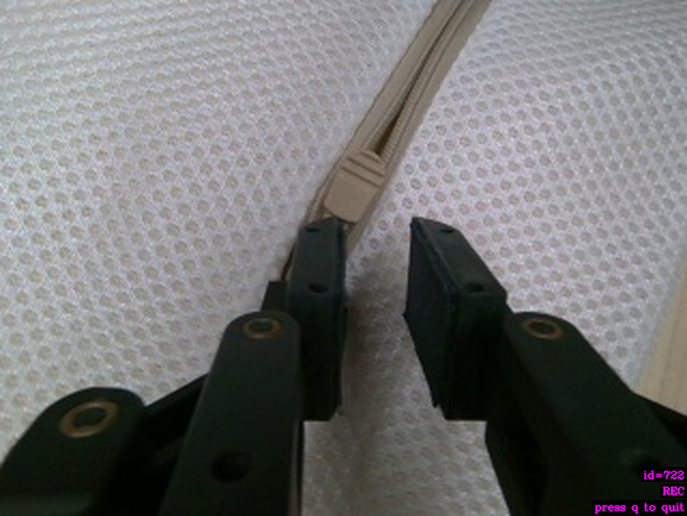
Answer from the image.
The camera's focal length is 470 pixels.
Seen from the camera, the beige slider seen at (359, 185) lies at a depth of 11.5 cm.
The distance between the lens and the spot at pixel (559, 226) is 11.7 cm.
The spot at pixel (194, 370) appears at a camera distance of 9.8 cm.
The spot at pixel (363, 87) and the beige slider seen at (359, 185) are 2.8 cm apart.
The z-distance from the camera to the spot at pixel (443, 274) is 8.0 cm.
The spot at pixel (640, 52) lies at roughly 12.8 cm from the camera.
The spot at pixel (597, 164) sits 12.1 cm from the camera.
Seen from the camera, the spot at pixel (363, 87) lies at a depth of 12.2 cm.
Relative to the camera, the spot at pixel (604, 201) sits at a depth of 11.9 cm.
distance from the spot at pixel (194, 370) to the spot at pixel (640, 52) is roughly 14.3 cm
